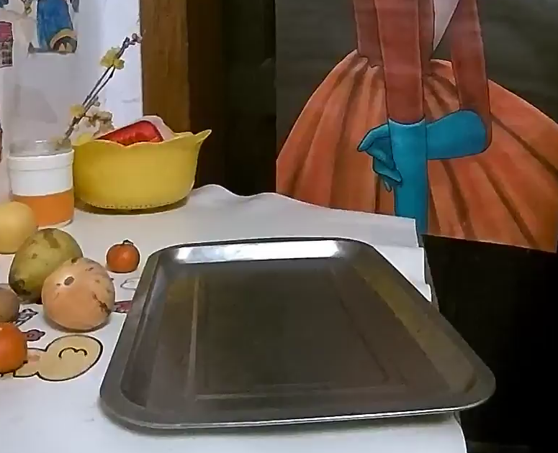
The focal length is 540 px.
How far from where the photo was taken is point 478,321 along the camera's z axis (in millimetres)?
1083

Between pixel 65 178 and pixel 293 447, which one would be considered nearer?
pixel 293 447

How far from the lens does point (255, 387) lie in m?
0.283

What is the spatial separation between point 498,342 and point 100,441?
3.404ft

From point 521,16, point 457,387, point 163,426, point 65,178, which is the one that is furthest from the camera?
point 521,16

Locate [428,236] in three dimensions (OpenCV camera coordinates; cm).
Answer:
(30.2, 1.2, 106.1)

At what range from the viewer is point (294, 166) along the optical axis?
107.2cm

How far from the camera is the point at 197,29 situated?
875 millimetres

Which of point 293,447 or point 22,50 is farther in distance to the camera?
point 22,50

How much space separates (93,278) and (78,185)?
0.397 meters

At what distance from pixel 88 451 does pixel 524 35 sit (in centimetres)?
105.6

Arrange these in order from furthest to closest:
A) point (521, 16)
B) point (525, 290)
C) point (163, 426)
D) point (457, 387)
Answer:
1. point (525, 290)
2. point (521, 16)
3. point (457, 387)
4. point (163, 426)

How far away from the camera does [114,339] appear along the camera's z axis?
1.090ft

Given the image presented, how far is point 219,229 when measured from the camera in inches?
25.33

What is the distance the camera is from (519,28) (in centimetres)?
94.4

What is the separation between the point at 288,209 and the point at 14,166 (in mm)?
373

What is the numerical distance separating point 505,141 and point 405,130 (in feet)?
0.667

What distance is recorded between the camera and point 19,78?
63.4 centimetres

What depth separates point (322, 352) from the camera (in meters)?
0.326

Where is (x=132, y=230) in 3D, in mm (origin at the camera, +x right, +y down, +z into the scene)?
(-174, 3, 630)

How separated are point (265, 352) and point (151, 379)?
0.250 feet

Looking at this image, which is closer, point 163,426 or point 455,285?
point 163,426

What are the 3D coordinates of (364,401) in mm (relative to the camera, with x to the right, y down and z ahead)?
(47, 90, 272)
